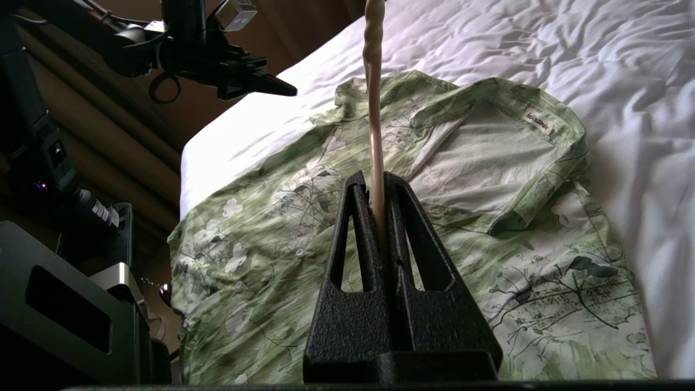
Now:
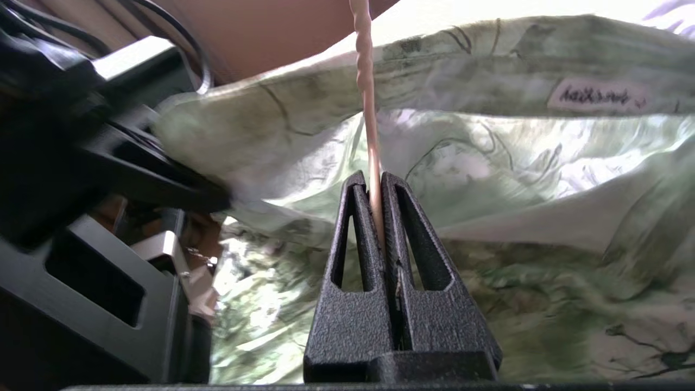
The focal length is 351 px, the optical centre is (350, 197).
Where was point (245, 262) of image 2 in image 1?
[209, 280]
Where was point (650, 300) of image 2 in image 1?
[511, 262]
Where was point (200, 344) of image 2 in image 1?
[162, 366]
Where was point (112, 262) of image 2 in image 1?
[79, 293]
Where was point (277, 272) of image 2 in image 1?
[245, 284]
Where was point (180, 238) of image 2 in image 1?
[132, 269]
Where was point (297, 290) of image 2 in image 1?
[265, 295]
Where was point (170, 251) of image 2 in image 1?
[126, 280]
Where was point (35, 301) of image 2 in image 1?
[24, 332]
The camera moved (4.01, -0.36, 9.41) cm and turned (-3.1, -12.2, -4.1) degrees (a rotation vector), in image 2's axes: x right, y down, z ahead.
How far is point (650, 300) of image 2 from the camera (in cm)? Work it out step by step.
In image 1: (511, 262)
Lens distortion: small
Corrected for the turn = (511, 262) rotated by (3.1, 12.2, 4.1) degrees = (605, 265)
Disparity in x = 605 - 650 = -45 px
Pixels from centre = 605 - 350 = 255 px
Depth = (focal length × move right - pixels from centre × move ahead) / disparity = (351 × 4.01 - 255 × 9.41) / (-45) = (1407.51 - 2399.55) / (-45) = -992.04 / (-45) = 22.0 cm
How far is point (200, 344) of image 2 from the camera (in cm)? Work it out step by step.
In image 1: (162, 366)
Lens distortion: small
Corrected for the turn = (162, 366) rotated by (3.1, 12.2, 4.1) degrees = (243, 320)
Disparity in x = 243 - 200 = 43 px
Pixels from centre = 243 - 350 = -107 px
Depth = (focal length × move right - pixels from centre × move ahead) / disparity = (351 × 4.01 - (-107) × 9.41) / 43 = (1407.51 - (-1006.87)) / 43 = 2414.38 / 43 = 56.1 cm
